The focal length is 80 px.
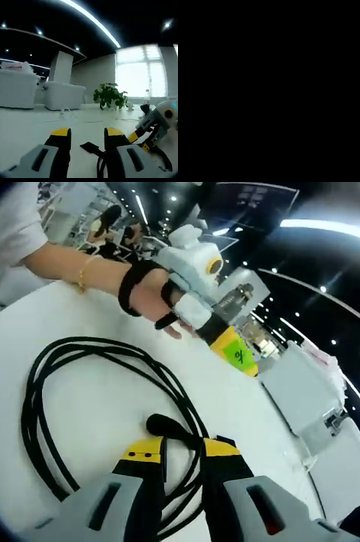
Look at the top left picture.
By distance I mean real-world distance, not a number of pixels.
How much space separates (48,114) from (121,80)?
8.376 feet

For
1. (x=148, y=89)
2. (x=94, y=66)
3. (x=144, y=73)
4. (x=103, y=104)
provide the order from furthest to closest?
(x=94, y=66)
(x=144, y=73)
(x=103, y=104)
(x=148, y=89)

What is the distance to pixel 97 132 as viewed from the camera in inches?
11.21

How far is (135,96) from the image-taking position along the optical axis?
2125mm

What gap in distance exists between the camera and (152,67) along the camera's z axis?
1.78m

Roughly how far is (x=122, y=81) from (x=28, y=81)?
2.62m

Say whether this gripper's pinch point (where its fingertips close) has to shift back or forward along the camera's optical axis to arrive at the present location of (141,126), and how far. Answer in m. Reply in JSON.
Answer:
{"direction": "forward", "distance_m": 0.020}

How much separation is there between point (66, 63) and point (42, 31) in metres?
1.73

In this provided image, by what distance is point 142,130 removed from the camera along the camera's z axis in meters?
0.14

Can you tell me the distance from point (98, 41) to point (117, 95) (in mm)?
2436

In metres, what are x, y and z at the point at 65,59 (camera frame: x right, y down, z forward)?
(-0.975, -1.250, 3.043)

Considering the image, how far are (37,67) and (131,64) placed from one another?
5427 millimetres

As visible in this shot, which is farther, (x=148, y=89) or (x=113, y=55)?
(x=113, y=55)

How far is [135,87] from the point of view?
217.9 centimetres

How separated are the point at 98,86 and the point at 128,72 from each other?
1300 millimetres

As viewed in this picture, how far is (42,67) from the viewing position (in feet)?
14.63

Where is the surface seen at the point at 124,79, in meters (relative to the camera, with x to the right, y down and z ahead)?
(1.209, -0.326, 2.468)

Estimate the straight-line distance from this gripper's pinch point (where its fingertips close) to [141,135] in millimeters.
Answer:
140

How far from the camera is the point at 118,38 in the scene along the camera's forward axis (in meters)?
2.18

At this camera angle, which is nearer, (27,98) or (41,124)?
(41,124)

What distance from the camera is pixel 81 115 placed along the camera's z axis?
551 mm

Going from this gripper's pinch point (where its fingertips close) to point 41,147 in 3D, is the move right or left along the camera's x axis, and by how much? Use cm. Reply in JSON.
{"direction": "left", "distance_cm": 4.0}

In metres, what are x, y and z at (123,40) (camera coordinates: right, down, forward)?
(1.221, -1.740, 2.223)

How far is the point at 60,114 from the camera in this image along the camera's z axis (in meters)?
0.42

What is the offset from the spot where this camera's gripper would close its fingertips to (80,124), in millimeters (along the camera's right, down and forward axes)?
(-40, 127, 248)

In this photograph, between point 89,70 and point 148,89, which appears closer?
point 148,89

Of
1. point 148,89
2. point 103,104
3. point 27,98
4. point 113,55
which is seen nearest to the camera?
point 27,98
